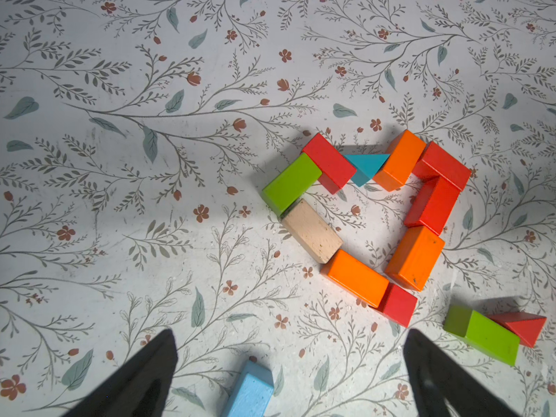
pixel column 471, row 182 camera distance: 292 millimeters
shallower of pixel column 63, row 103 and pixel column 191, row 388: Pixel column 191, row 388
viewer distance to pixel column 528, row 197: 297 millimeters
